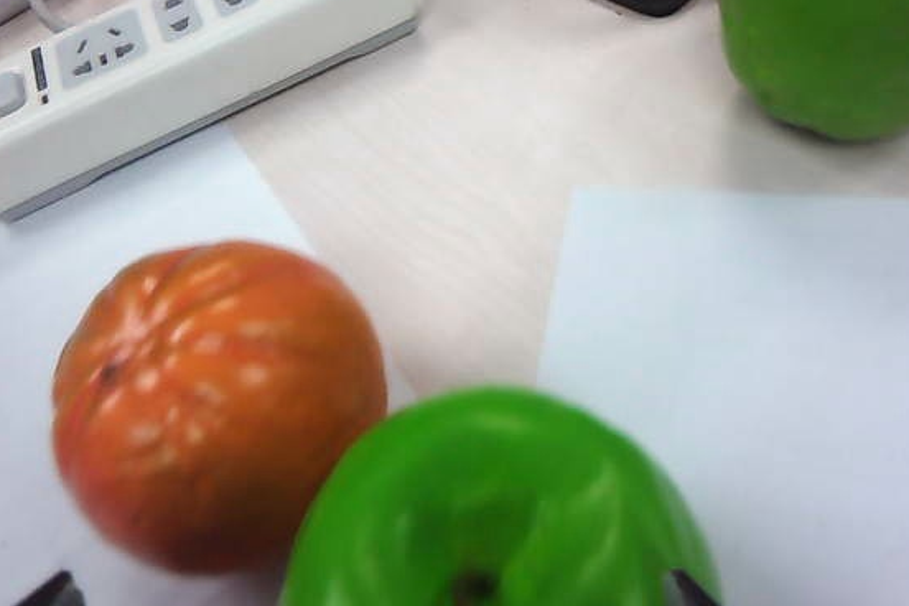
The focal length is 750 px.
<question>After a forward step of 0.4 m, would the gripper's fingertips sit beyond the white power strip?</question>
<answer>yep</answer>
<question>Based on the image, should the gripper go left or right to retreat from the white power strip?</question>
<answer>right</answer>
